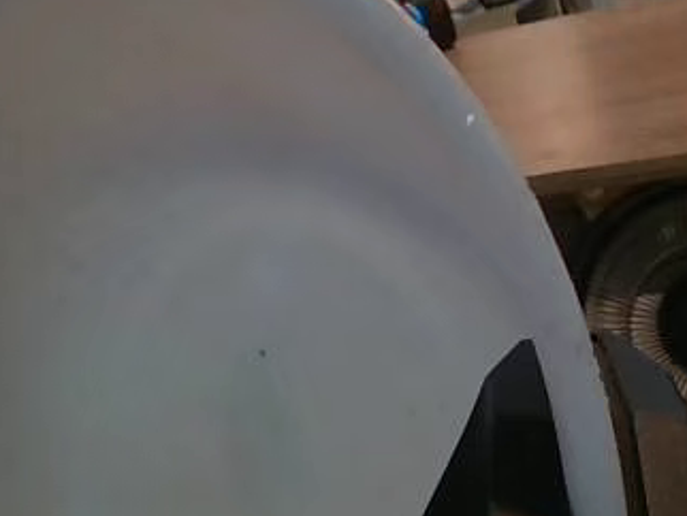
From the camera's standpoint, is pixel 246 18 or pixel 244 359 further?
pixel 244 359

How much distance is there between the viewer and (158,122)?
129 mm

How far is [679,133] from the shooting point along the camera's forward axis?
2.137 feet

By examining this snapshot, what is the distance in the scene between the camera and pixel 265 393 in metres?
0.13

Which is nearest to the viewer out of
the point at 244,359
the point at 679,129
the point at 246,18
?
the point at 246,18

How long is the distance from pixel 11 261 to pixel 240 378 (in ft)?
0.14

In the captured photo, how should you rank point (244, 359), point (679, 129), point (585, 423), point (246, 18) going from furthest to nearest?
point (679, 129), point (244, 359), point (246, 18), point (585, 423)

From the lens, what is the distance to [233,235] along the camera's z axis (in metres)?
0.13

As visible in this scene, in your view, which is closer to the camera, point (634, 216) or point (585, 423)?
point (585, 423)

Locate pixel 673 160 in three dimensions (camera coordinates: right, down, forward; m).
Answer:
(0.241, -0.071, 0.614)

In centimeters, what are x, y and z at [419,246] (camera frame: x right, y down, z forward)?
(1.0, -0.1, 11.0)

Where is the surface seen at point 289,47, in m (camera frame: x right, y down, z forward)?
(-0.006, -0.024, 0.100)

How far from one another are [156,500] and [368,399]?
4.6 cm

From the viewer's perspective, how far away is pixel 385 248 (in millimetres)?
115

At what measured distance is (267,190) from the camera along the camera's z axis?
12.6 centimetres

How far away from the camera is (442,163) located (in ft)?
0.27

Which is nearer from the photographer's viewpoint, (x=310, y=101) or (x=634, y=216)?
(x=310, y=101)

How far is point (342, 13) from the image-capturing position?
0.08m

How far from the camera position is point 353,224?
0.387 ft

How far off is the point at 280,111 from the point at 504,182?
0.153ft

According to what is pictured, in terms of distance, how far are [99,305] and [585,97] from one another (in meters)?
0.73

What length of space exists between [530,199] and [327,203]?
0.159ft
